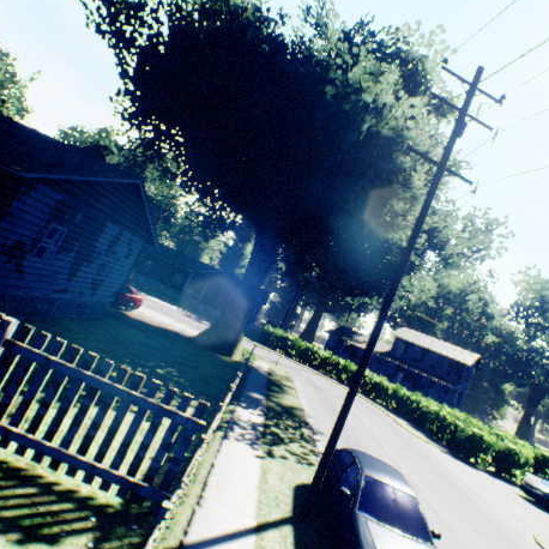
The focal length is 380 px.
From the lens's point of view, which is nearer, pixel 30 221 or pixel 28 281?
pixel 30 221

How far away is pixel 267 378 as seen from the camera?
23.9m

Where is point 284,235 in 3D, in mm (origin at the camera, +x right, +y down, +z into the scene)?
(790, -2609, 25033)

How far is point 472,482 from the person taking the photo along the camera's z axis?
766 inches

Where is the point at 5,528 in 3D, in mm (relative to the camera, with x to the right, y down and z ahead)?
(-3340, 3171, 5415)

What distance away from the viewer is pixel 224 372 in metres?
20.8

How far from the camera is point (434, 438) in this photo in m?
29.2

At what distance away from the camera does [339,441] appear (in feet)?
54.4

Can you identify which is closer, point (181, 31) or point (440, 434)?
point (181, 31)

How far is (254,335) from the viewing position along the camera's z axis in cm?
5488

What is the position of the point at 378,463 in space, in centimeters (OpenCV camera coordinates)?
(244, 434, 890)

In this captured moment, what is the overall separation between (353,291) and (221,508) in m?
22.5

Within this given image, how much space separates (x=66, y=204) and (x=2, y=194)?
2.33 m

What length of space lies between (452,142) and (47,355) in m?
9.89

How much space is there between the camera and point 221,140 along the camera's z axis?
1828cm

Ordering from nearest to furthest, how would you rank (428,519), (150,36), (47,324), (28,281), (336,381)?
(428,519), (28,281), (47,324), (150,36), (336,381)

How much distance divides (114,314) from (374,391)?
26.6 metres

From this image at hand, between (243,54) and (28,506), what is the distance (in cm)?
1742

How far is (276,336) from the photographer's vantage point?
4520 centimetres

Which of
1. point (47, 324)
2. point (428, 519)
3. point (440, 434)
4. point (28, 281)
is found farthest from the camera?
point (440, 434)

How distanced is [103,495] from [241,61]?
1764 centimetres

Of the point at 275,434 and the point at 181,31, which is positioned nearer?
the point at 275,434

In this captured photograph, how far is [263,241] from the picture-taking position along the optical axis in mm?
24861
